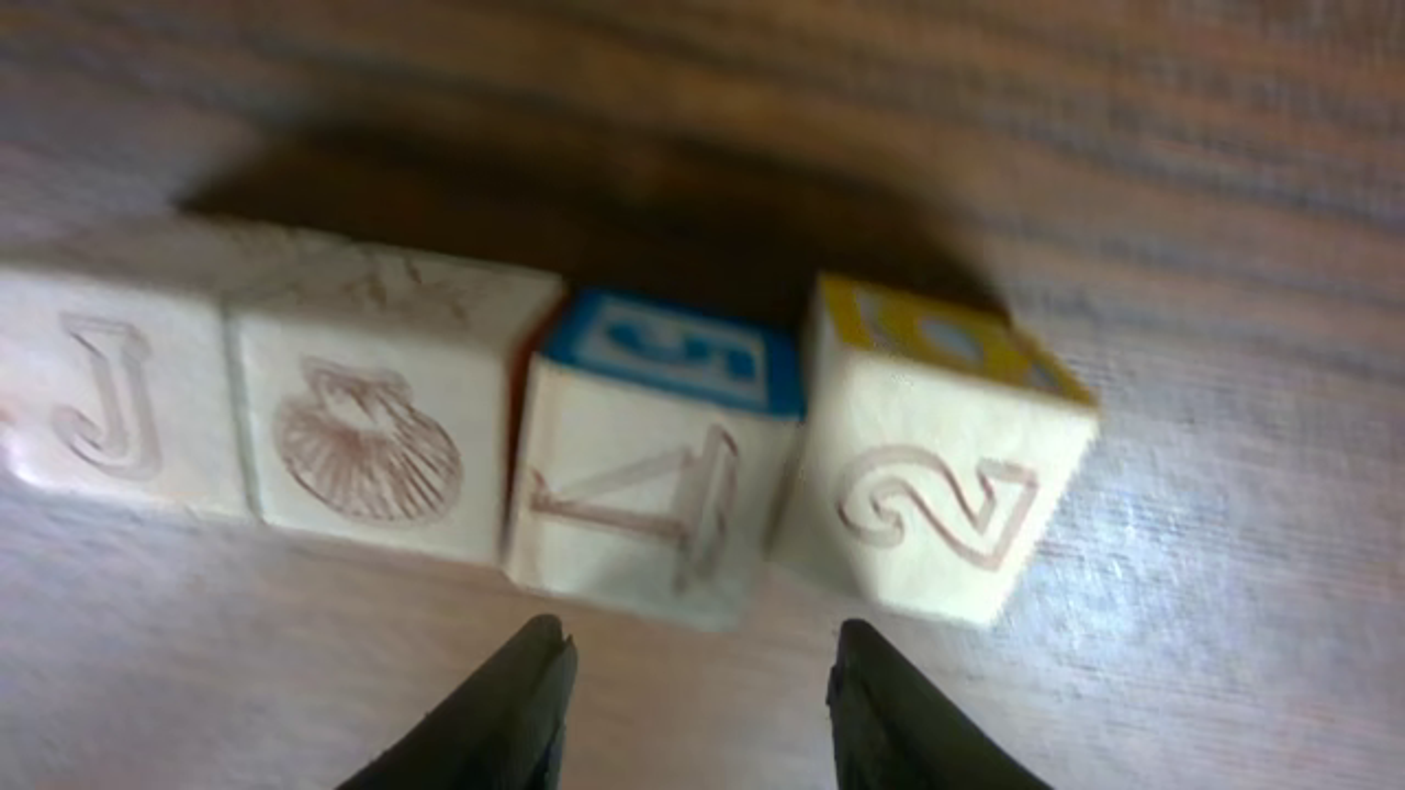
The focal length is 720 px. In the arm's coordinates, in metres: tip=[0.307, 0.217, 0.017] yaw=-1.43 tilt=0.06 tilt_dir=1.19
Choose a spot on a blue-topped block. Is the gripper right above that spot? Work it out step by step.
Blue-topped block: at (648, 494)
Going straight down, the gripper lands at: (704, 539)
Error right in the picture: about -0.005 m
Error up in the picture: about 0.027 m
Picture right, in the arm's axes = (cos(yaw), sin(yaw)) = (cos(-1.43), sin(-1.43)) = (0.140, -0.990)
Picture up, in the arm's axes = (-sin(yaw), cos(yaw)) = (0.990, 0.140)
Move = error right * picture right + error up * picture up = -0.005 * (0.140, -0.990) + 0.027 * (0.990, 0.140) = (0.026, 0.009) m
Target = tip + move = (0.307, 0.217) + (0.026, 0.009) = (0.333, 0.226) m
Distance to move = sqrt(0.026^2 + 0.009^2) = 0.028 m
Lined up (within 0.02 m)? 0.028 >= 0.02, so no
